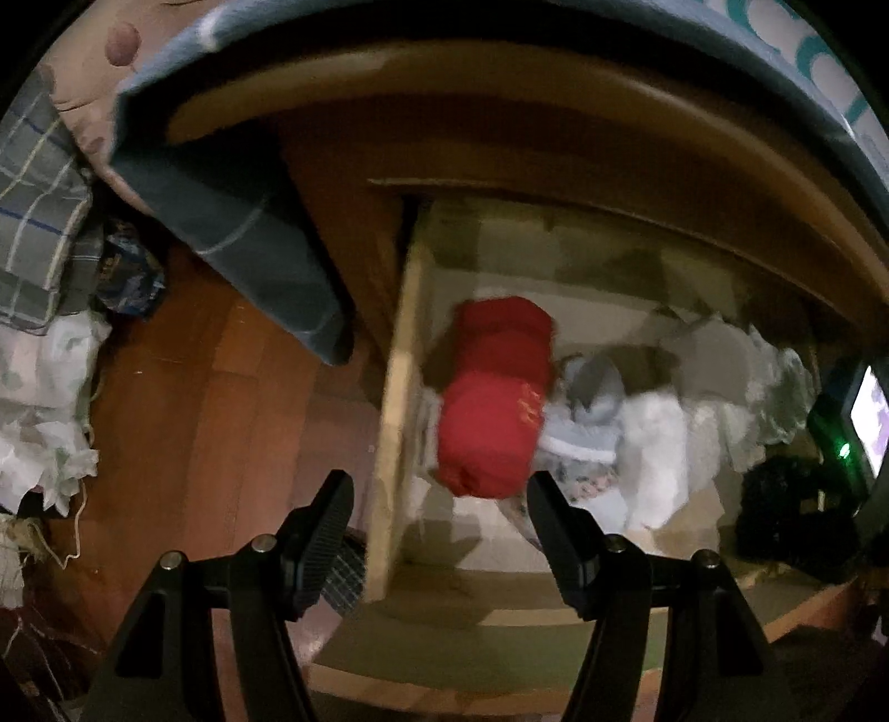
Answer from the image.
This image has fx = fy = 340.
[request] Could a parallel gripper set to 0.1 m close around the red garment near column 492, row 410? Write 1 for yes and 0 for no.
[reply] 1
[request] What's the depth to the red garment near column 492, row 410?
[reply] From the viewpoint of this photo, the red garment near column 492, row 410 is 0.182 m away.
